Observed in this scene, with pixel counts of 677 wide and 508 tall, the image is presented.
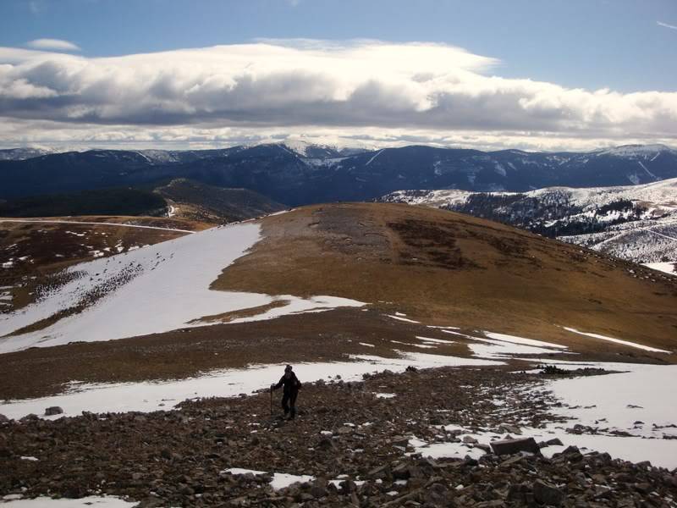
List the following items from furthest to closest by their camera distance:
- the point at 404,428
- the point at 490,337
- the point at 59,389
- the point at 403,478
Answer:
the point at 490,337, the point at 59,389, the point at 404,428, the point at 403,478

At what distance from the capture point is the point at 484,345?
45719 mm

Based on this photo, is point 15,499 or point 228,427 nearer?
point 15,499

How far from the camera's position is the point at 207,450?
14539 millimetres

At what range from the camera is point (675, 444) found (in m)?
13.8

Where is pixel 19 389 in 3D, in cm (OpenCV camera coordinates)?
(-1493, 633, 2508)

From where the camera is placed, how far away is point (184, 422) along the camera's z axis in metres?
17.9

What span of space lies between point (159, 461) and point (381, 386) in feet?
46.4

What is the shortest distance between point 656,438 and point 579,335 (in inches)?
1913

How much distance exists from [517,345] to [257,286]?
109ft

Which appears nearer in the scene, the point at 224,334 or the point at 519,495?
the point at 519,495

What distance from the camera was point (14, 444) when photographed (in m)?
13.9

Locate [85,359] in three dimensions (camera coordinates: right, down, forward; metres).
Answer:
(-15.31, 6.36, 32.31)

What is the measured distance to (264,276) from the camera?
71688mm

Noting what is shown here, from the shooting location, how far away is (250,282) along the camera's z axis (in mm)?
69375

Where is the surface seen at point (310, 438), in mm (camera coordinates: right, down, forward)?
(-836, 5622, 16266)

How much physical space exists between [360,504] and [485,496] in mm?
2453

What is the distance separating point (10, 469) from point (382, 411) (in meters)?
12.0

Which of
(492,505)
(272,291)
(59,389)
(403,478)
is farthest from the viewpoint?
(272,291)

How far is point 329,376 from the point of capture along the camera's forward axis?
94.2ft

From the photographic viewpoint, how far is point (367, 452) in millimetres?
14445

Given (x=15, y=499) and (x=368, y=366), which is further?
(x=368, y=366)

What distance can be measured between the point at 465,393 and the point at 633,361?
27.3m
